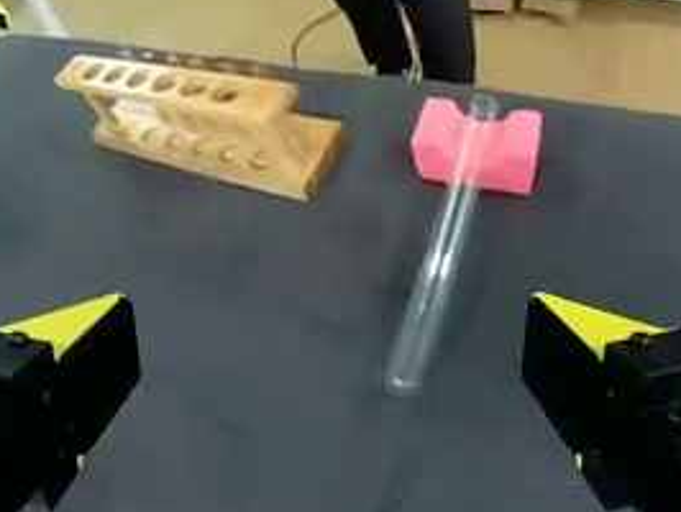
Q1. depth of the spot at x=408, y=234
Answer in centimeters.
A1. Its depth is about 35.6cm.

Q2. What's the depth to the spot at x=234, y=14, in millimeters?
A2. The depth is 1897mm.

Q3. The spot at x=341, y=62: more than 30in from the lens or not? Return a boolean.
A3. True

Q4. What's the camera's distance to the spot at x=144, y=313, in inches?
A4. 14.7in or so.

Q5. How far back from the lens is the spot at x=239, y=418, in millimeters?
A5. 319mm from the camera.

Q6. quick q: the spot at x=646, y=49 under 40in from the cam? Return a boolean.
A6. False

